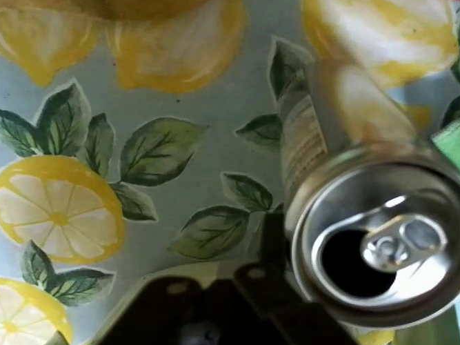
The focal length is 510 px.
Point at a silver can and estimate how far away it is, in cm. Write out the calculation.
Pixel: (384, 223)
Endpoints: (292, 268), (427, 141)
Size in the image = √((427 - 292)² + (268 - 141)²) = 185 px
Actual size ≈ 5.1 cm
Distance = focal length · actual size / size in the image = 510 · 5.1 / 185 = 14.1 cm
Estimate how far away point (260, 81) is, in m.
0.276
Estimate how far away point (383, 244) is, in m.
0.134
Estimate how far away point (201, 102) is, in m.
0.283
